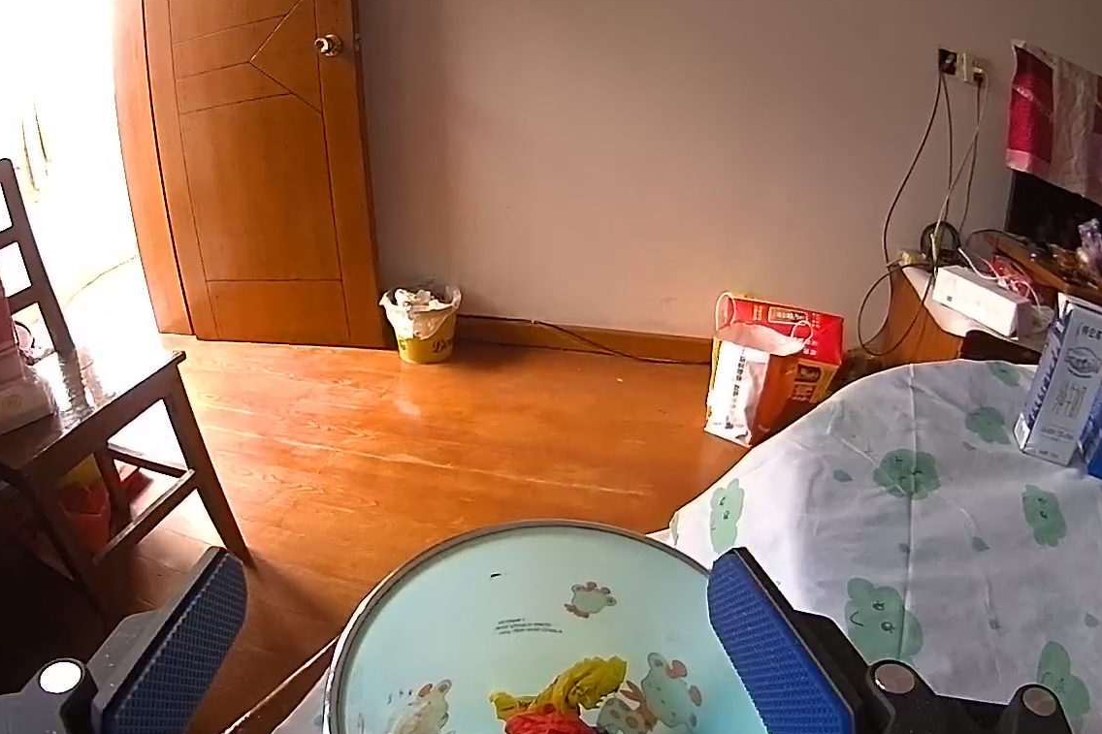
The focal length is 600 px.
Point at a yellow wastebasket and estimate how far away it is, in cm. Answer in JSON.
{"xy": [422, 326], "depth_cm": 175.6}
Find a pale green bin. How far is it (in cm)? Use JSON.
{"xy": [377, 625], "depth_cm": 27.2}
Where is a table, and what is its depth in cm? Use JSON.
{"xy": [960, 528], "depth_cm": 27.2}
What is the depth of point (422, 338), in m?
1.769
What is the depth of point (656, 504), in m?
1.236
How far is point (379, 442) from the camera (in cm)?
147.7
